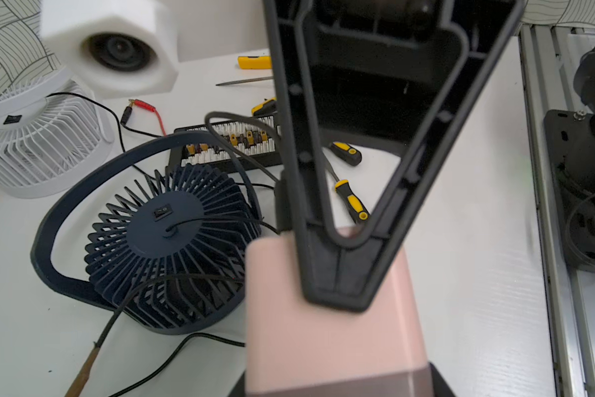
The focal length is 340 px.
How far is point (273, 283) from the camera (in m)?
0.08
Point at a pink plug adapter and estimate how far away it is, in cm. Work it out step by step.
Position in the image: (338, 387)
Edges: (247, 353), (420, 325)
Apparent span = sqrt((420 - 247)**2 + (353 - 325)**2) = 175 px
True span ~ 4.1 cm
Distance from the camera = focal length * true span / apparent span = 340 * 4.1 / 175 = 8.0 cm
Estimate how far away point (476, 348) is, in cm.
26.5
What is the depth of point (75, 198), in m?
0.27
